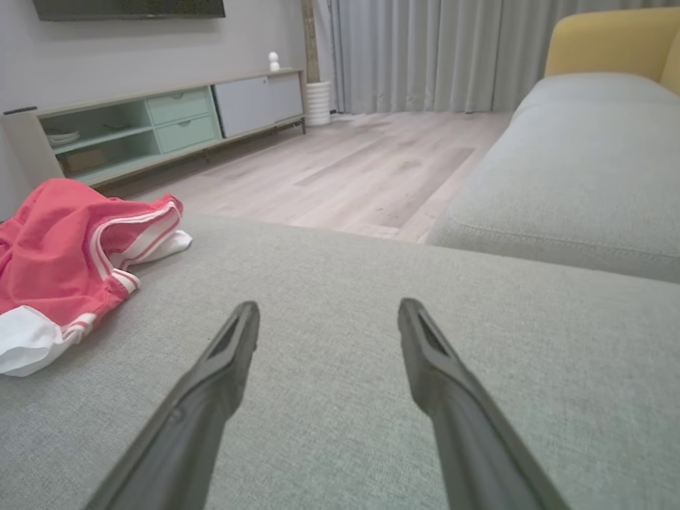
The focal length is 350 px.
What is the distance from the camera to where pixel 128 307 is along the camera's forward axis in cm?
31.1

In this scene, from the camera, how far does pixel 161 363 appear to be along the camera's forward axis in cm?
24.2

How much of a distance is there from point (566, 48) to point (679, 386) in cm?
267.0

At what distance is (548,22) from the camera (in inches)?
112.83

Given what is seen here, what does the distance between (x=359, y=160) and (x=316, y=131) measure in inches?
46.23

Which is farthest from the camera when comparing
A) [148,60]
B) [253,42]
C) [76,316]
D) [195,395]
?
[253,42]

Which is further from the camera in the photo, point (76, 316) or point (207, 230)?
point (207, 230)

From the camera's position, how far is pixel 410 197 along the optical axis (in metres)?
1.556

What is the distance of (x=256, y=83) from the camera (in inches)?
97.12

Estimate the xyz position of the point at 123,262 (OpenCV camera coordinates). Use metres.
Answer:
(-0.234, 0.008, 0.364)

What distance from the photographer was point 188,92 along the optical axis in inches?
80.57

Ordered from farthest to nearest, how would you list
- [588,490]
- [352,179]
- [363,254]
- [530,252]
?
[352,179] > [530,252] > [363,254] > [588,490]

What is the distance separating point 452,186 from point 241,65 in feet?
6.749

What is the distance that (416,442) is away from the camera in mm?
173

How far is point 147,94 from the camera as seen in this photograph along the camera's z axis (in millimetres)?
1831

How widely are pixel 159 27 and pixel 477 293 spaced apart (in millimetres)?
2684

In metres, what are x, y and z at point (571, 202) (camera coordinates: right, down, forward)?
(0.321, -0.072, 0.499)

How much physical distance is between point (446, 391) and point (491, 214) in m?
0.494

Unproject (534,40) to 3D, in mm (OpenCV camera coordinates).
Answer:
(1568, -1729, 2959)

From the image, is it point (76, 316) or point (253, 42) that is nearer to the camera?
point (76, 316)

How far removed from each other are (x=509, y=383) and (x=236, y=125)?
2.512 metres

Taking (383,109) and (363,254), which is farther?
(383,109)

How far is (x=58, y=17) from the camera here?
5.459 feet
